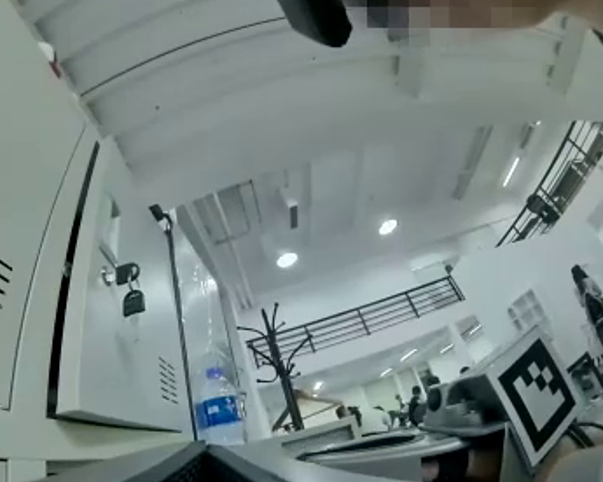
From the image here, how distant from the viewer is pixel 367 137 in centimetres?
152.3

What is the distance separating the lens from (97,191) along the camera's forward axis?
25.3cm

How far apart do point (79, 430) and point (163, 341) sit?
0.216 m

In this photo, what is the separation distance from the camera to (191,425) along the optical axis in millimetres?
321

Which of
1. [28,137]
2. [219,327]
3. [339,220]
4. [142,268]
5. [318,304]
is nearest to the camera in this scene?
[28,137]

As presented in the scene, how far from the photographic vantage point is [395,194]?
219.74 inches

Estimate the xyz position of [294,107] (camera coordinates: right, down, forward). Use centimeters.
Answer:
(-0.8, -70.8, 142.6)

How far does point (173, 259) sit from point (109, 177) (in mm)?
282

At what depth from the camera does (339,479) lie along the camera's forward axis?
0.060 meters

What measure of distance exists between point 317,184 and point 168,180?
378.3 cm

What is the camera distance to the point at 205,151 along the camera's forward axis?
137.8cm

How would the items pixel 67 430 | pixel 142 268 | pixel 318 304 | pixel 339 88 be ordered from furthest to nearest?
pixel 318 304
pixel 339 88
pixel 142 268
pixel 67 430

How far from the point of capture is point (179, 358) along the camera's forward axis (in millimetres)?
371

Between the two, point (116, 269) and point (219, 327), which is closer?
point (116, 269)

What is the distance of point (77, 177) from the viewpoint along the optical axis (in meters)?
0.252

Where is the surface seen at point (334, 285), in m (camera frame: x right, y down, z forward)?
(0.825, 1.055, 6.594)

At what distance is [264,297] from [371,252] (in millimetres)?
2762

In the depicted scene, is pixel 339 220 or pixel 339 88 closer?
pixel 339 88

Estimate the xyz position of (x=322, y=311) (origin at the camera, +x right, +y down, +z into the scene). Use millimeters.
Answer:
(532, 1616, 6186)

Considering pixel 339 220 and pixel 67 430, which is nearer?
pixel 67 430

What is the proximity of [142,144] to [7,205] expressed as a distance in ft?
4.644

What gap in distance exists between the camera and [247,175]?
1.400 meters

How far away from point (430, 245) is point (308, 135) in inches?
257.27
